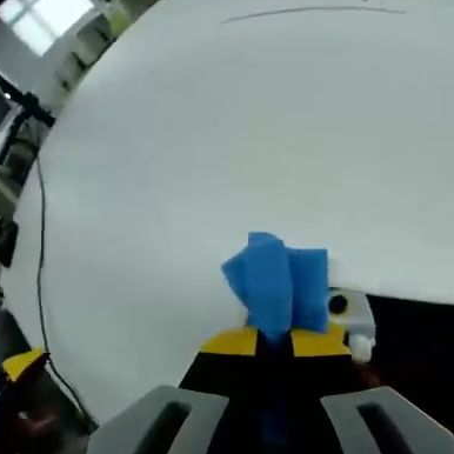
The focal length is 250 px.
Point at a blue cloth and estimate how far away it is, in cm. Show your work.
Location: (280, 282)
Edge pixels: (275, 236), (275, 339)
Size in the image = 339 - 236 = 103 px
True size ≈ 4.6 cm
Depth = focal length × true size / size in the image = 250 × 4.6 / 103 = 11.2 cm
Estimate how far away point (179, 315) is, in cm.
16.6
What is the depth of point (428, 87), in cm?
16.8
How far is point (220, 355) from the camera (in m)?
0.078
